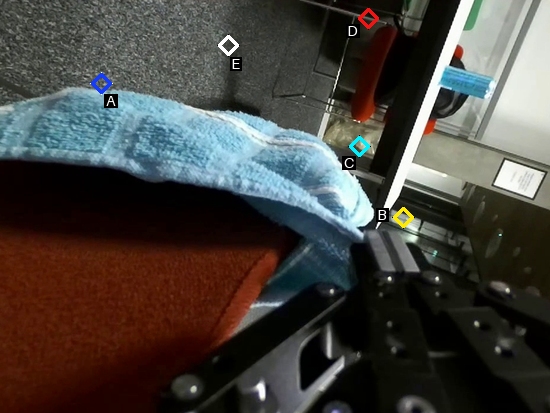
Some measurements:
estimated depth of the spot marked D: 1.76 m.
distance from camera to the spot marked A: 1.03 m.
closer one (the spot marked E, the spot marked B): The spot marked E.
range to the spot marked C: 2.81 m.
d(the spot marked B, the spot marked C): 4.89 m.
